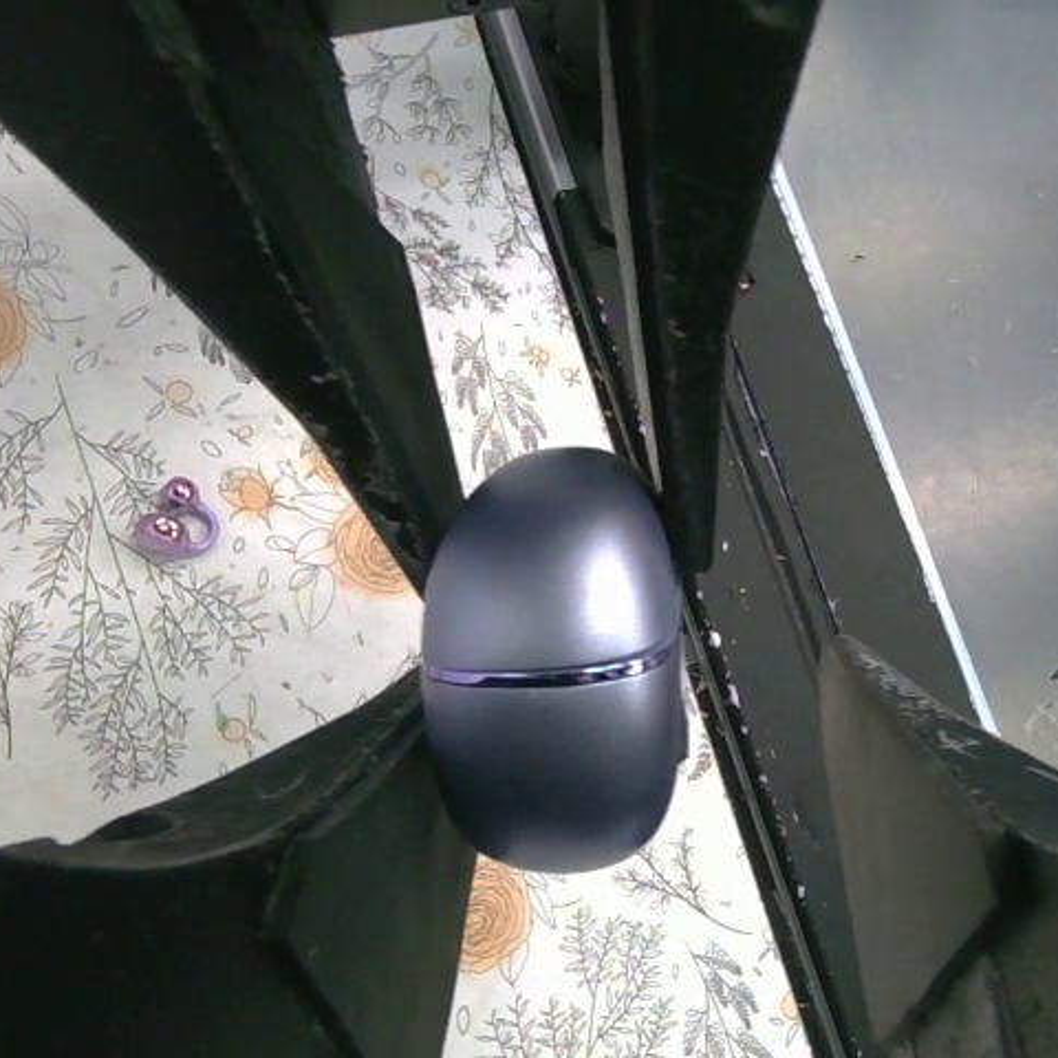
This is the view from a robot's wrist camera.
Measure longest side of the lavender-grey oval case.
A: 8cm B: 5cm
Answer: B
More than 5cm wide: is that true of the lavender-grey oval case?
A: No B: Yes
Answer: A
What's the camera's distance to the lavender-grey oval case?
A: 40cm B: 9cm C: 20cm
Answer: B
